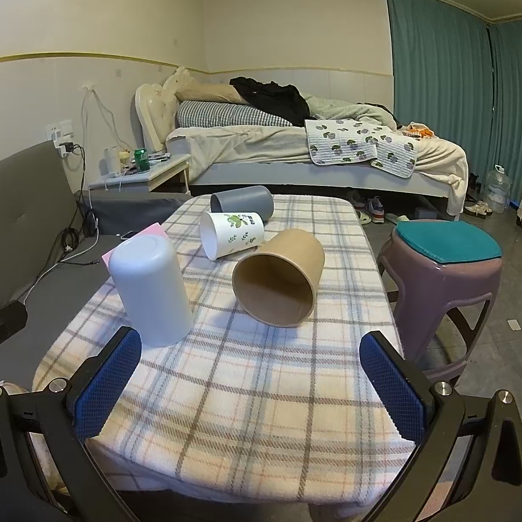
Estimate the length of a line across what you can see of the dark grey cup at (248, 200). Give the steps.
True size ~ 11.1 cm
Edges: (213, 194), (274, 206)
Size in pixels = sqrt((274 - 213)**2 + (206 - 194)**2) = 62 px
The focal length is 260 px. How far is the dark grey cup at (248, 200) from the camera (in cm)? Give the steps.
Distance = focal length * true size / size in pixels = 260 * 11.1 / 62 = 46.5 cm
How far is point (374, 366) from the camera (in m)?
0.086
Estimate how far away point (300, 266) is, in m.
0.235
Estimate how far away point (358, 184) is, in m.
1.418
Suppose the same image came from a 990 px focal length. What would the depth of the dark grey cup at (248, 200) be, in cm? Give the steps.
Distance = focal length * true size / size in pixels = 990 * 11.1 / 62 = 177.2 cm
